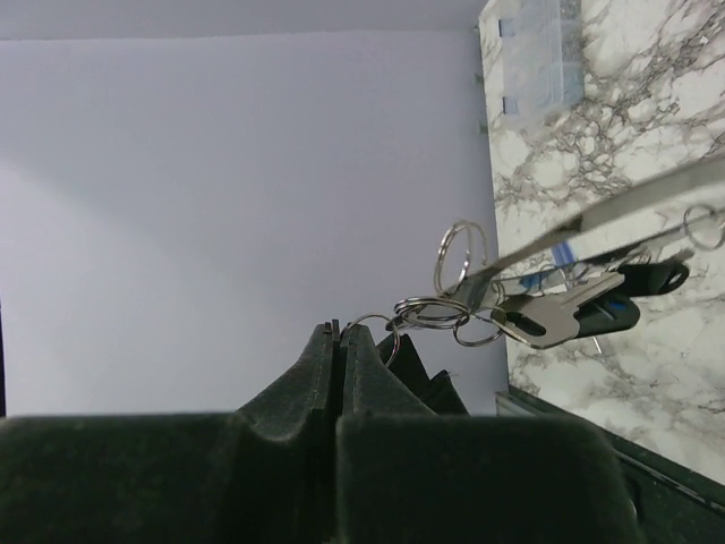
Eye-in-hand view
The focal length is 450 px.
is the spot at (682,431) behind the spot at (442,247) depth-wise
[A] Yes
[B] No
B
is the spot at (708,381) behind the spot at (407,187) depth-wise
[A] Yes
[B] No
B
Give me the direct distance from the spot at (708,381) to the spot at (364,132).
[A] 127.0 cm
[B] 68.7 cm
B
Depth of the spot at (364,132) from the viewer?
[A] 87.9 cm
[B] 41.2 cm
A
Determine the distance from the spot at (223,210) to the spot at (407,187).
[A] 75.0 cm
[B] 35.8 cm
[C] 157.1 cm
B
How far is the spot at (223,210) from where the picture was taken?
[A] 781.8 cm
[B] 84.1 cm
[C] 371.8 cm
[D] 176.8 cm
B
Check whether the distance from the camera to the spot at (153,53) exceeds 200 cm.
[A] Yes
[B] No
B
